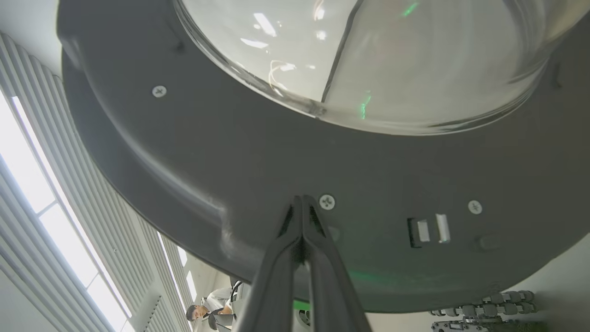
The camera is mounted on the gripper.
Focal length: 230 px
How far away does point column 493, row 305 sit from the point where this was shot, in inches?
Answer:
Estimated at 15.7 in.
